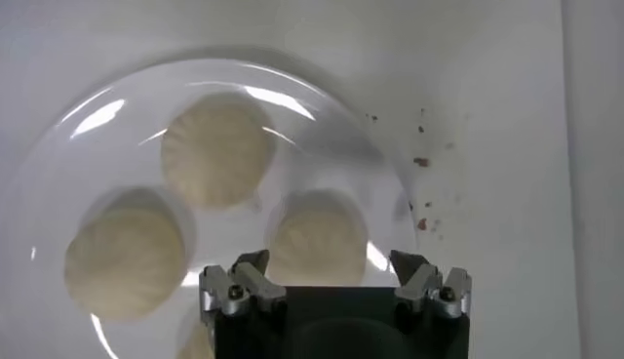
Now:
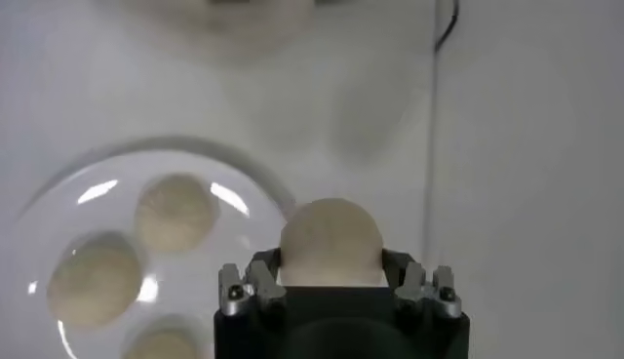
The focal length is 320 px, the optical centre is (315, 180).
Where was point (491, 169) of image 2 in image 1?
out of view
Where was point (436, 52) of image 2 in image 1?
out of view
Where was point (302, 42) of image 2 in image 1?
out of view
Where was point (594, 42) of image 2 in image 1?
out of view
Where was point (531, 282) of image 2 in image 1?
out of view
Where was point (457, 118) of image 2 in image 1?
out of view
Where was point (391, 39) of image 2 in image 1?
out of view
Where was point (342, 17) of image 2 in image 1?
out of view
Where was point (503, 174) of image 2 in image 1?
out of view
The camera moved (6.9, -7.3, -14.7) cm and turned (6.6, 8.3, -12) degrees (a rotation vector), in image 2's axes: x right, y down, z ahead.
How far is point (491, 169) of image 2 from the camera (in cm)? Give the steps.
Match in image 1: out of view, so can't triangulate
Depth by eye ≈ 53.9 cm
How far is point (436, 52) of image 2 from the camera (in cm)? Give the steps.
Match in image 1: out of view, so can't triangulate
Depth by eye ≈ 53.0 cm
